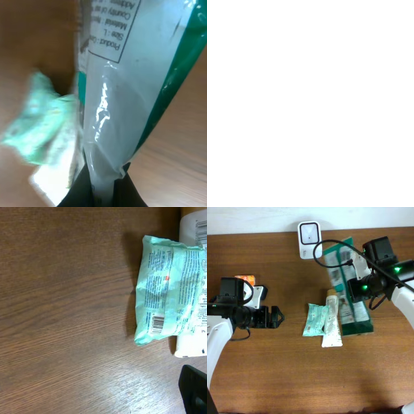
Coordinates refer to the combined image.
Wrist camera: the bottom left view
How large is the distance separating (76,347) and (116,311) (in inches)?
2.48

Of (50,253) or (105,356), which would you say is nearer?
(50,253)

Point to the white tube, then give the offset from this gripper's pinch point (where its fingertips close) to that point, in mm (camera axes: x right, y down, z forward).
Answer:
(205, 275), offset (134, -76, 143)

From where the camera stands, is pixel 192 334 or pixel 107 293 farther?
pixel 192 334

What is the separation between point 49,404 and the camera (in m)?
0.193

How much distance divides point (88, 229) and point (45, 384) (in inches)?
6.72

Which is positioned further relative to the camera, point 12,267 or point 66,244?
point 66,244

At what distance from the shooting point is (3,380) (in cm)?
17.0

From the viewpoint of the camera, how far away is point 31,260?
17.5cm

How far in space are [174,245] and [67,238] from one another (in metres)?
0.117

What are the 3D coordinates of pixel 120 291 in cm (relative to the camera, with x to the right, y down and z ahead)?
(1.9, -2.2, 22.4)

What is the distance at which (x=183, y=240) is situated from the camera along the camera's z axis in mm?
243

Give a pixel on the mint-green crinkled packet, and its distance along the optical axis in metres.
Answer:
(168,293), 0.221 metres

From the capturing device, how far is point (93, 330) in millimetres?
211

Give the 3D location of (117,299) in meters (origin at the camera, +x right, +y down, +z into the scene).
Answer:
(0.016, -0.013, 0.223)

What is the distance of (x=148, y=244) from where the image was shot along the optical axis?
0.212 metres

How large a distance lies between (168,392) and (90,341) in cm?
15.0

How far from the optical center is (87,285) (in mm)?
204

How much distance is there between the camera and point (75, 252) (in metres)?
0.195
